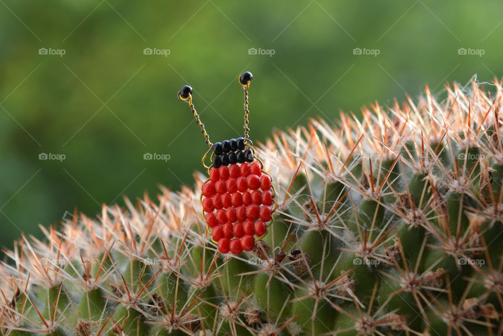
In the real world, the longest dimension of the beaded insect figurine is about 35 millimetres.
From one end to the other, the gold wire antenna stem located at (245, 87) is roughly 14 millimetres.
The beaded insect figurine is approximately 14 millimetres in width.
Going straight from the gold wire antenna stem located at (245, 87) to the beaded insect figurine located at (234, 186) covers 21 millimetres.
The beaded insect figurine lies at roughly 154 millimetres from the camera.
